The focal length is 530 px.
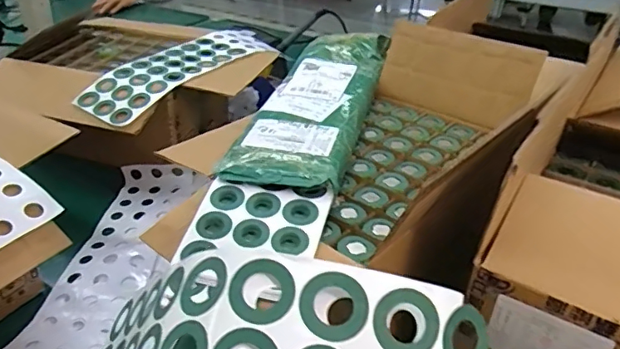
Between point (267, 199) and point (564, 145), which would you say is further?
point (564, 145)

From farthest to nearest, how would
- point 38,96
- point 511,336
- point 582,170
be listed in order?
point 38,96
point 582,170
point 511,336

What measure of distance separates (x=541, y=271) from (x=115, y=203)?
55.1cm

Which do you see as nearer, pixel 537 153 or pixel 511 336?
pixel 511 336

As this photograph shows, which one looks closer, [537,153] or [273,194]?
[273,194]

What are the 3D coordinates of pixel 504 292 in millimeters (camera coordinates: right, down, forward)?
(151, 94, 437)

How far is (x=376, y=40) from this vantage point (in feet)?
2.56

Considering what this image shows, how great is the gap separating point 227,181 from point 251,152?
0.167 feet

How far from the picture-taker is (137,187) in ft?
2.53

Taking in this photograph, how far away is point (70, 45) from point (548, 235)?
2.446 feet

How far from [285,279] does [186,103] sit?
0.57 metres

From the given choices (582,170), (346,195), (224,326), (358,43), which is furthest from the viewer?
(358,43)

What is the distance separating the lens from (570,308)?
1.358 ft

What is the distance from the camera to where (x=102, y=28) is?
0.91m

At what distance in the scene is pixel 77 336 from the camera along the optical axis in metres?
0.52

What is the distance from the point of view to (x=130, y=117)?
673mm

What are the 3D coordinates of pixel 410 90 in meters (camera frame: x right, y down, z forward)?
(0.126, -0.108, 0.707)

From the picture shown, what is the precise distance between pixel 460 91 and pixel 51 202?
0.48m

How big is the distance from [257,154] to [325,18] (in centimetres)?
61.2

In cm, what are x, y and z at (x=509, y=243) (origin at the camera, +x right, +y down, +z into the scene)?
(15.6, 5.5, 44.2)

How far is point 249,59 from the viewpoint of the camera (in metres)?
0.80

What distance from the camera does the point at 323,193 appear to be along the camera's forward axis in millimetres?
486

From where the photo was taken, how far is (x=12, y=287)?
54.1 centimetres
